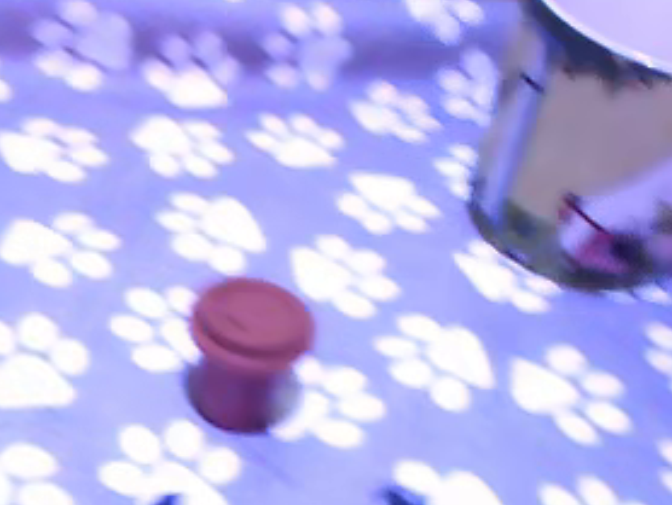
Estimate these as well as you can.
**Question:** Depth to pixel (117,414), please. A rough figure will do. Answer in a sentence.
**Answer:** The z-distance from the camera to pixel (117,414) is 10 in.

**Question:** Estimate depth: pixel (443,419). A rough figure will do. Answer in a sentence.
**Answer:** Measured from the camera, pixel (443,419) is 11 in away.

**Question:** What is the depth value of pixel (56,245)? A rough figure will do. Answer in a sentence.
**Answer:** The camera sees pixel (56,245) at a depth of 12 in.

**Question:** Depth order question: does pixel (255,138) come after pixel (10,465) going away from the camera? Reply YES or NO.
**Answer:** YES.

**Question:** Find out if pixel (593,95) is farther than 20 in from the camera
Reply YES or NO.
**Answer:** NO.

**Question:** depth of pixel (320,119)
A rough figure will do. Answer in a sentence.
**Answer:** The camera sees pixel (320,119) at a depth of 15 in.

